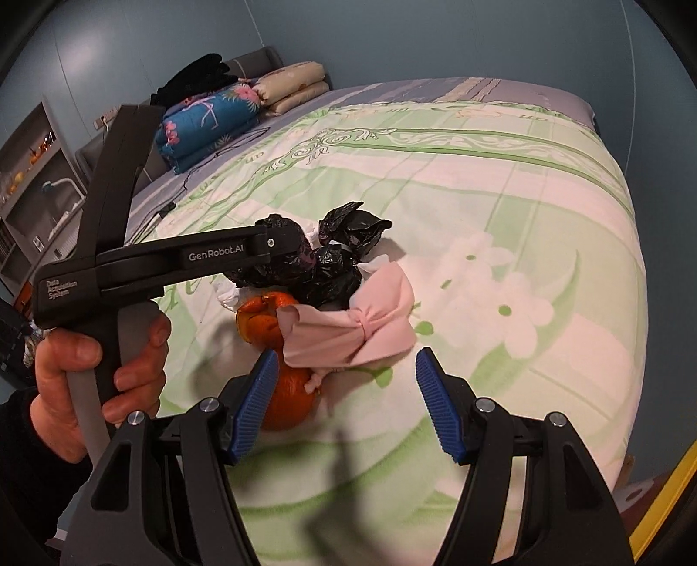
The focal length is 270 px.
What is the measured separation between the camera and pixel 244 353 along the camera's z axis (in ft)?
0.709

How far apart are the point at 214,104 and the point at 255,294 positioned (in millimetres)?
1482

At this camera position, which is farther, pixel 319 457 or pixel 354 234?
pixel 354 234

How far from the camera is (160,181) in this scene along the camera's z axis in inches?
52.27

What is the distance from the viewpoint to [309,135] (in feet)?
2.152

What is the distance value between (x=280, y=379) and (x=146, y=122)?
17.1cm

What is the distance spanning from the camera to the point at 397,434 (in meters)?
0.136

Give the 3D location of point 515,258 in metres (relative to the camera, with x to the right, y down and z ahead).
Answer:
(0.137, -0.020, 0.188)

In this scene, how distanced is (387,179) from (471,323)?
0.845ft

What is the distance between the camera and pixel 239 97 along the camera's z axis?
1.182 m

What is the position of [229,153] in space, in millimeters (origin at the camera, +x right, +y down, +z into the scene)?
(-550, -601, 1056)

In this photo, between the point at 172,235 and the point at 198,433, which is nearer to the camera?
the point at 198,433

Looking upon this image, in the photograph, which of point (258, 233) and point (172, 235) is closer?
point (258, 233)

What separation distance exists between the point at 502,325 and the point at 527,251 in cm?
8.0

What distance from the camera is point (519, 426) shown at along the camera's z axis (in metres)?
0.067

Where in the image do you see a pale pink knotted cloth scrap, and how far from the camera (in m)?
(353,327), 0.168 m

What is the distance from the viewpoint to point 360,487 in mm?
119

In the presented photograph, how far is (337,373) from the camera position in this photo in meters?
0.180
